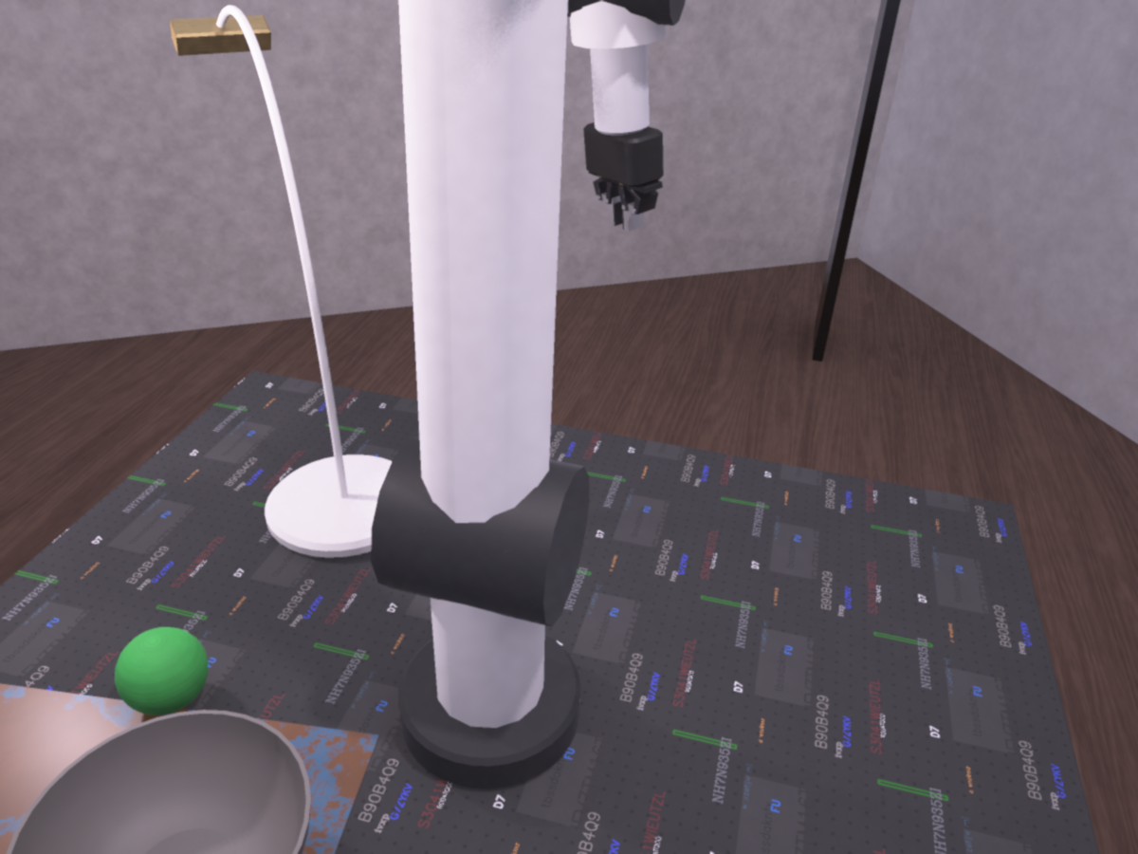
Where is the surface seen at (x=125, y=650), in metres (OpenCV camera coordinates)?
(-0.339, 0.171, 0.672)

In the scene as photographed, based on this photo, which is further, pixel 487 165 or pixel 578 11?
pixel 578 11

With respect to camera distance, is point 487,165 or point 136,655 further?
point 136,655

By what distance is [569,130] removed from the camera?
306.4cm

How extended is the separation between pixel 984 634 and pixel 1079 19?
252.7cm

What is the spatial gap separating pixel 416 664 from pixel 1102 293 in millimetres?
2668

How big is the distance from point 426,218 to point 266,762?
0.41m

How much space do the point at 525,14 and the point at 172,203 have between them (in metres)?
2.73

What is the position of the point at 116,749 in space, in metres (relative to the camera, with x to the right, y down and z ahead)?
(-0.312, 0.222, 0.606)

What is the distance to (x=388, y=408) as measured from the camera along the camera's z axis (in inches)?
42.59

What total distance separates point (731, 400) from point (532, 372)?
7.526ft

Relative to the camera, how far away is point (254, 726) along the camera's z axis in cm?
61.8

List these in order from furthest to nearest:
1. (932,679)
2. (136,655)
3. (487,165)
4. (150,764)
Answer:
(932,679) → (136,655) → (150,764) → (487,165)

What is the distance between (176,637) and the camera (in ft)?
2.23

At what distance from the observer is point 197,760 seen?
629 mm

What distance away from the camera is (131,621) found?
0.78 m

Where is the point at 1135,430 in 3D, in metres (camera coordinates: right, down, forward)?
(1.681, 0.010, 2.608)

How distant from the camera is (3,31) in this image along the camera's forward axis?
2.41 metres

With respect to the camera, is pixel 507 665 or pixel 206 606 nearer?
pixel 507 665

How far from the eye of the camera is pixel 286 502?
89.4cm

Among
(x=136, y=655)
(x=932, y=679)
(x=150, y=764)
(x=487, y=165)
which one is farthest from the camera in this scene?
(x=932, y=679)

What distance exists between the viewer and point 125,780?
611 millimetres

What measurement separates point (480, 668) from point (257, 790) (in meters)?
0.18
